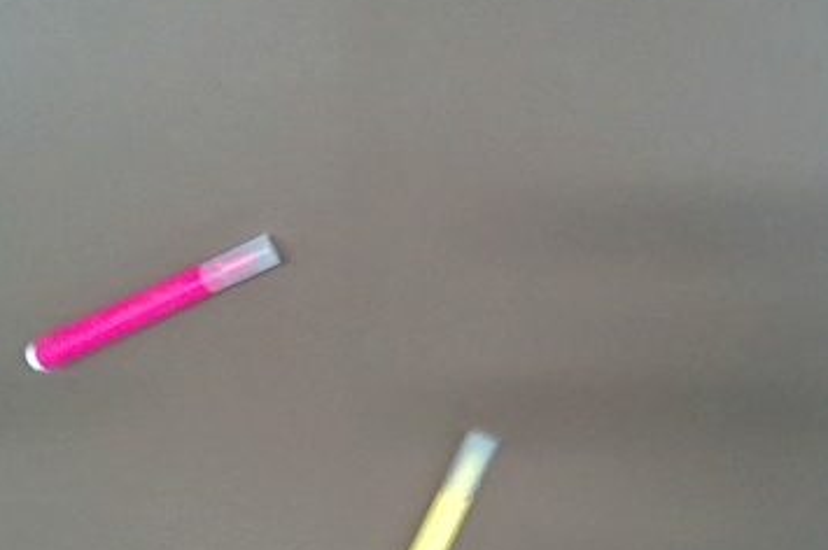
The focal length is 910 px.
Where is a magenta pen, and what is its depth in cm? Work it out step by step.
Position in the image: (78, 339)
Edges: (28, 363), (275, 247)
Size in the image = √((275 − 28)² + (363 − 247)²) = 273 px
Physical size ≈ 13.6 cm
Distance = focal length × physical size ÷ size in the image = 910 × 13.6 ÷ 273 = 45.3 cm
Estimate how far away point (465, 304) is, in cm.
43.9
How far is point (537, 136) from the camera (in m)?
0.415
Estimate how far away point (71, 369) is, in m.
0.447
